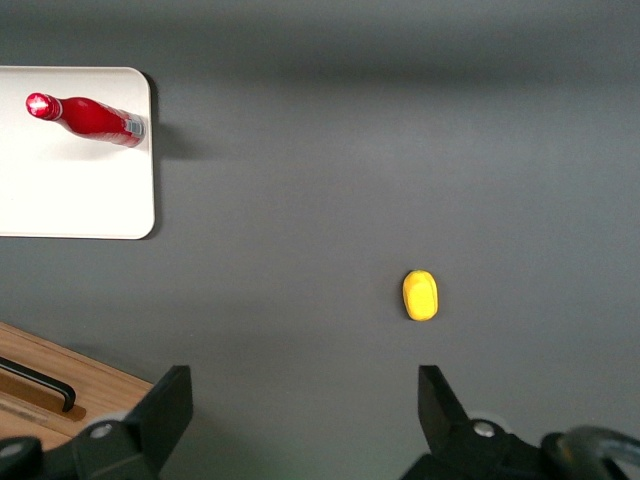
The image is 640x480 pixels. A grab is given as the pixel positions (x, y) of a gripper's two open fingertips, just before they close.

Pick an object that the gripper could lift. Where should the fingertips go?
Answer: [[61, 133], [68, 92]]

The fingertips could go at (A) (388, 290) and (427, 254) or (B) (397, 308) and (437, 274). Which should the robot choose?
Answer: B

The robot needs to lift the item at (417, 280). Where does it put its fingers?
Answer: [[396, 296], [440, 290]]

